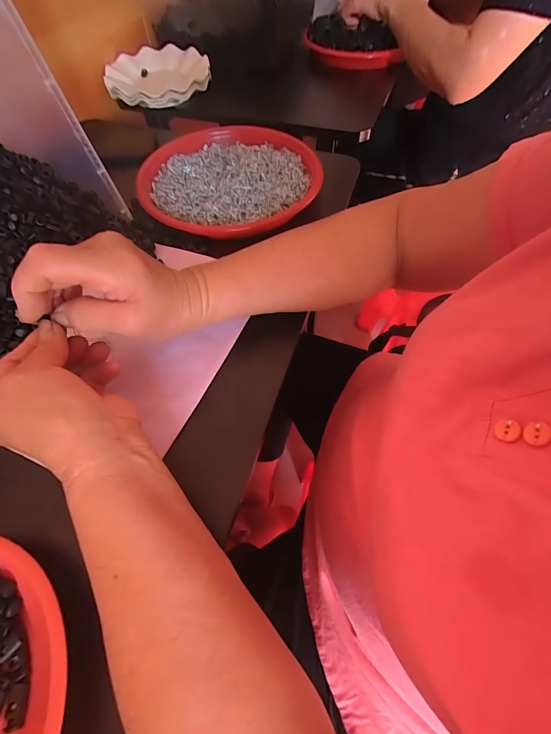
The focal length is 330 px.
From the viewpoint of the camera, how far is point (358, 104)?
2.390 feet

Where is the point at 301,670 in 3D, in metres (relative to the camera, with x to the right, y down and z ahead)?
(0.015, 0.177, 0.193)

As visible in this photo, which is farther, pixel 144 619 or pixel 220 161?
pixel 220 161

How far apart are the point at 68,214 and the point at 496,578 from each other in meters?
0.479

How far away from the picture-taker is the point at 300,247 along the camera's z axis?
305mm

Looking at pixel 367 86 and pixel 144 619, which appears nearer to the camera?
pixel 144 619

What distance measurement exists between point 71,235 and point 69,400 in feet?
0.847

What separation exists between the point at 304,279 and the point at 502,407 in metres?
0.187

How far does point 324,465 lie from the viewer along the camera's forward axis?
1.309 ft

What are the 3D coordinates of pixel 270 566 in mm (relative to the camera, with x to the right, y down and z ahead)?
(-6, 251, 419)

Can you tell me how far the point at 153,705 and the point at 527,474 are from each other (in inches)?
8.02

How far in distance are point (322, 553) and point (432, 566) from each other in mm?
212

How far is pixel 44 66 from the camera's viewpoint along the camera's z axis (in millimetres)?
286

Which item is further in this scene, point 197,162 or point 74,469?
point 197,162

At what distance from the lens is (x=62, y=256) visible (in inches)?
7.90

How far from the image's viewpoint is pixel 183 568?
17.7cm

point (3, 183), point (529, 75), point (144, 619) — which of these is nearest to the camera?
point (144, 619)

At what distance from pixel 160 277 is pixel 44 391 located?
10.4 cm

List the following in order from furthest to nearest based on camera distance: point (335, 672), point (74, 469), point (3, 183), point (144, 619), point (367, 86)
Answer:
point (367, 86), point (3, 183), point (335, 672), point (74, 469), point (144, 619)

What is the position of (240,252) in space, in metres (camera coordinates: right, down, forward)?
(-0.032, -0.105, 0.304)

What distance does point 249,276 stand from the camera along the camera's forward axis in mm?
291

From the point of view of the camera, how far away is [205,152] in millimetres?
486

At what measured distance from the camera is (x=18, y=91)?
309 millimetres
